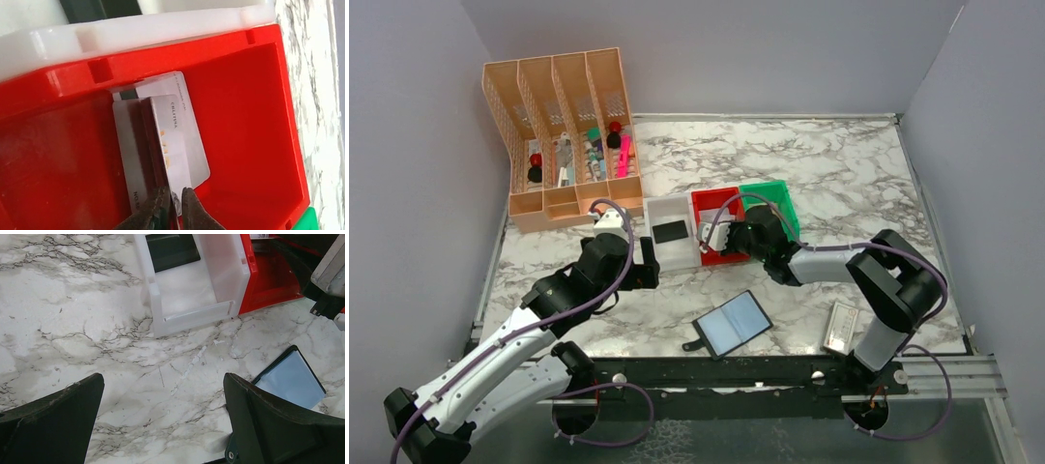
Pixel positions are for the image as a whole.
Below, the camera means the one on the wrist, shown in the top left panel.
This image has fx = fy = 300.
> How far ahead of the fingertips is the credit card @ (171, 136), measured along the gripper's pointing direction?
61mm.
